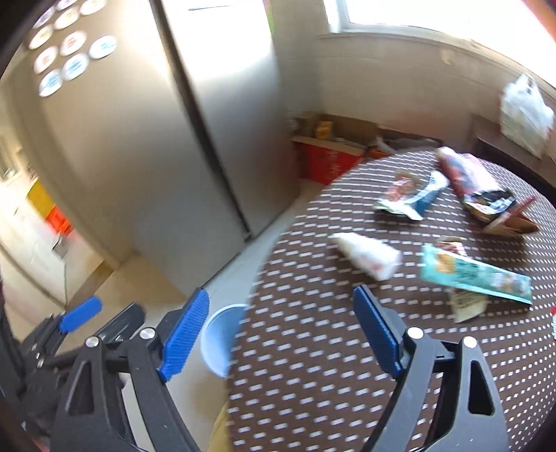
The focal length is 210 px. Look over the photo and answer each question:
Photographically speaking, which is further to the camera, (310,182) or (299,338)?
(310,182)

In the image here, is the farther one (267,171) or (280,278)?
(267,171)

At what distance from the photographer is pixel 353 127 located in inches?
43.90

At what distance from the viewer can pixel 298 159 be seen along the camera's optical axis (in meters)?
1.30

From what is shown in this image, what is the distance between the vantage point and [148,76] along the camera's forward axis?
415 millimetres

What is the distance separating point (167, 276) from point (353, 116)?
1.28m

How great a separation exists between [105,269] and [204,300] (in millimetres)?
1812

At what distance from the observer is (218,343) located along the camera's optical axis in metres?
0.65

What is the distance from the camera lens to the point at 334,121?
1168mm

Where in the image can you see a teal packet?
[476,277]

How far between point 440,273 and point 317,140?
1.13m

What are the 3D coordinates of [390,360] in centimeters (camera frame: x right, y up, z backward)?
(4.1, -4.7, -6.1)

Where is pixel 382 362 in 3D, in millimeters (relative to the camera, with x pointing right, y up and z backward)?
(41, -51, -66)

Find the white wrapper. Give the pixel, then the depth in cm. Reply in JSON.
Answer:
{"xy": [367, 255], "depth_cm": 15.0}

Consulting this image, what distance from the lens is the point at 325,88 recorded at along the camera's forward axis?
1.03 meters

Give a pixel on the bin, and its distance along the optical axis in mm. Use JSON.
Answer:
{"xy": [222, 337], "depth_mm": 669}

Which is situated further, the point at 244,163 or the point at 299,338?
the point at 244,163

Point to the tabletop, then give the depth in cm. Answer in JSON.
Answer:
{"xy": [312, 347], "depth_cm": 13.5}

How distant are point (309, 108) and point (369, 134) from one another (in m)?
0.43

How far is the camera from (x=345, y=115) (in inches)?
43.25

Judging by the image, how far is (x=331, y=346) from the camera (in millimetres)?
132
